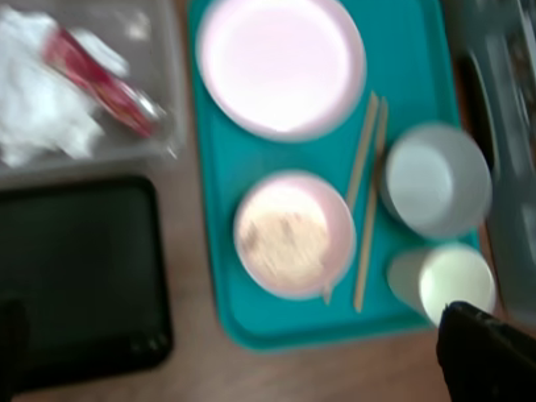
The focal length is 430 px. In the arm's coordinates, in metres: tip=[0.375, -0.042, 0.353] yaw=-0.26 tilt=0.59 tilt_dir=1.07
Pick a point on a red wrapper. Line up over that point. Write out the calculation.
Red wrapper: at (66, 57)
Where the gripper would land: (178, 235)
Offset right in the picture ≈ -0.113 m
Offset up in the picture ≈ 0.171 m
Picture right, in the arm's axes = (cos(yaw), sin(yaw)) = (cos(-0.26), sin(-0.26)) = (0.966, -0.257)
Picture up, in the arm's axes = (-sin(yaw), cos(yaw)) = (0.257, 0.966)
Move = offset right × picture right + offset up × picture up = -0.113 × (0.966, -0.257) + 0.171 × (0.257, 0.966) = (-0.065, 0.194) m
New position = tip + move = (0.375, -0.042) + (-0.065, 0.194) = (0.310, 0.152) m
Length of the move = √((-0.065)² + 0.194²) = 0.205 m
Already lined up (within 0.02 m)? 0.205 ≥ 0.02, so no
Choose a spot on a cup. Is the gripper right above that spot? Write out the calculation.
Cup: at (437, 276)
Where the gripper would land: (178, 235)
Offset right in the picture ≈ 0.239 m
Offset up in the picture ≈ -0.032 m
Picture right, in the arm's axes = (cos(yaw), sin(yaw)) = (cos(-0.26), sin(-0.26)) = (0.966, -0.257)
Picture up, in the arm's axes = (-sin(yaw), cos(yaw)) = (0.257, 0.966)
Move = offset right × picture right + offset up × picture up = 0.239 × (0.966, -0.257) + (-0.032) × (0.257, 0.966) = (0.223, -0.092) m
New position = tip + move = (0.375, -0.042) + (0.223, -0.092) = (0.598, -0.134) m
Length of the move = √(0.223² + (-0.092)²) = 0.241 m
Lined up (within 0.02 m)? 0.241 ≥ 0.02, so no
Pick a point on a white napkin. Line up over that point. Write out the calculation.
White napkin: at (28, 111)
Where the gripper would land: (178, 235)
Offset right in the picture ≈ -0.142 m
Offset up in the picture ≈ 0.115 m
Picture right, in the arm's axes = (cos(yaw), sin(yaw)) = (cos(-0.26), sin(-0.26)) = (0.966, -0.257)
Picture up, in the arm's axes = (-sin(yaw), cos(yaw)) = (0.257, 0.966)
Move = offset right × picture right + offset up × picture up = -0.142 × (0.966, -0.257) + 0.115 × (0.257, 0.966) = (-0.108, 0.148) m
New position = tip + move = (0.375, -0.042) + (-0.108, 0.148) = (0.267, 0.106) m
Length of the move = √((-0.108)² + 0.148²) = 0.183 m
Already lined up (within 0.02 m)? 0.183 ≥ 0.02, so no
